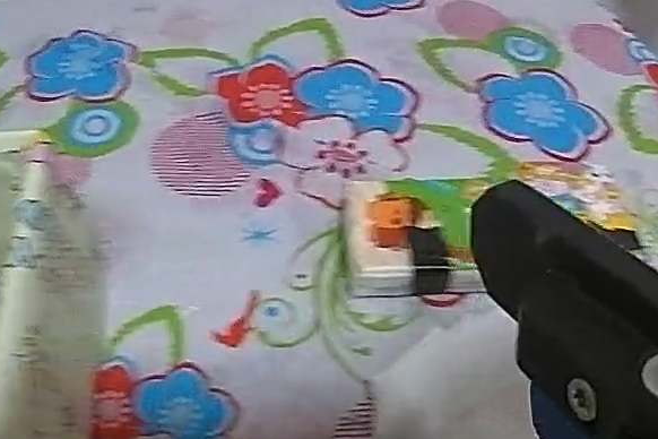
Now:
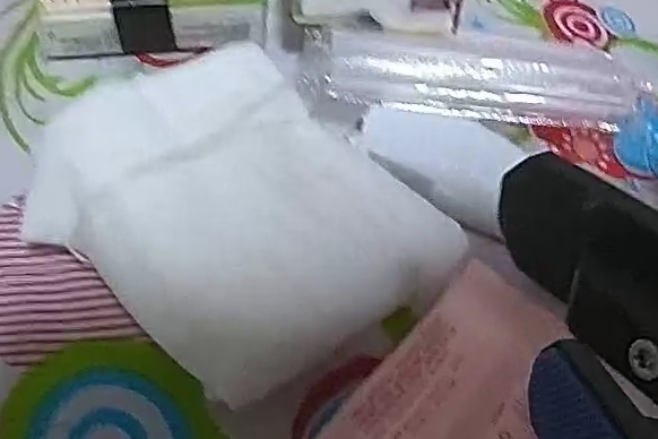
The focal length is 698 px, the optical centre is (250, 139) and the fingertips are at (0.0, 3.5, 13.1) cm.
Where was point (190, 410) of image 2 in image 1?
out of view
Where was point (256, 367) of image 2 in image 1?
out of view
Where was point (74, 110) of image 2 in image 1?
[406, 358]
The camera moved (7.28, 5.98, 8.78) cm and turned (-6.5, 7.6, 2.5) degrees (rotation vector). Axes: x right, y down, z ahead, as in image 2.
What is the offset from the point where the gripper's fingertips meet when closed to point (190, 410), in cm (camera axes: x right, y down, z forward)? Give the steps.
In image 1: out of view, so can't triangulate
Estimated depth: about 14.6 cm
Right of the camera: about -1.3 cm
Down from the camera: about 6.0 cm
From the fingertips = (right, down, depth) - fingertips = (-1.3, 6.0, 14.6) - (0.0, 3.5, 13.1) = (-1.3, 2.5, 1.5) cm
Between the fingers? no
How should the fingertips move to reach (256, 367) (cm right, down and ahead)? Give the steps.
In image 1: out of view, so can't triangulate
Estimated depth: about 14.0 cm
Right of the camera = (x - centre x) * depth / focal length = (256 - 250) * 14.0 / 698 = 0.1 cm
Down from the camera = (y - centre y) * depth / focal length = (367 - 139) * 14.0 / 698 = 4.6 cm
From the fingertips = (right, down, depth) - fingertips = (0.1, 4.6, 14.0) - (0.0, 3.5, 13.1) = (0.1, 1.1, 0.9) cm
Between the fingers? maybe
